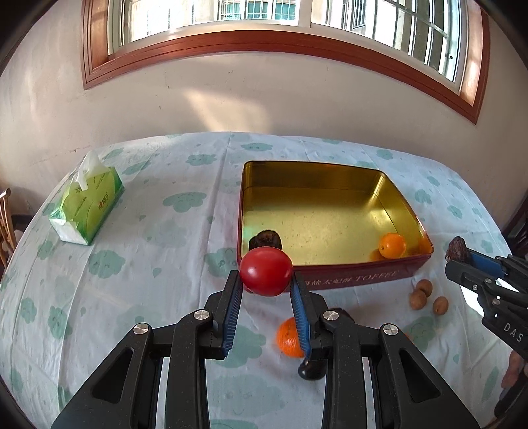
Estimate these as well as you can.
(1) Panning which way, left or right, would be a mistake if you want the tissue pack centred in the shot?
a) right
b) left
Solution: a)
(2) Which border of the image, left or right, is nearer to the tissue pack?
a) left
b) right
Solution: a)
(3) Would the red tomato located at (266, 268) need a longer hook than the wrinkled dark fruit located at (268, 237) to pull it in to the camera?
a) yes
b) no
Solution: b)
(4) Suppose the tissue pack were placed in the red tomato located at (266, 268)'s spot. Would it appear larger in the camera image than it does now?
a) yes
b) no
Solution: a)
